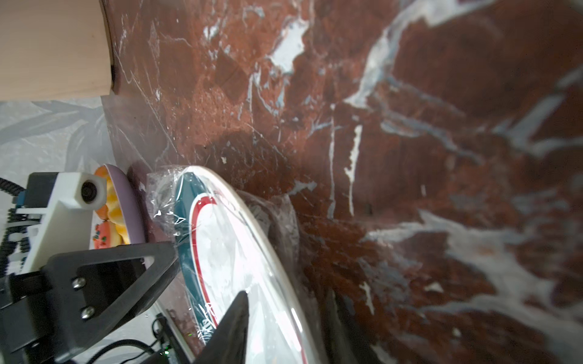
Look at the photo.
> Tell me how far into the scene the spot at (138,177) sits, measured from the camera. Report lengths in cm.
I'd estimate 34.0 centimeters.
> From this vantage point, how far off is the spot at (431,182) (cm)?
Its depth is about 6.1 centimeters.
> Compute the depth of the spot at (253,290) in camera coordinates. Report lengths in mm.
Depth: 125 millimeters.
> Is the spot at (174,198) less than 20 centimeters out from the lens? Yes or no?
Yes.
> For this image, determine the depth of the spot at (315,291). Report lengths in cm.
10.4 centimeters, roughly.
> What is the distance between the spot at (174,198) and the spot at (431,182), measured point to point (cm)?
roughly 17.3 centimeters
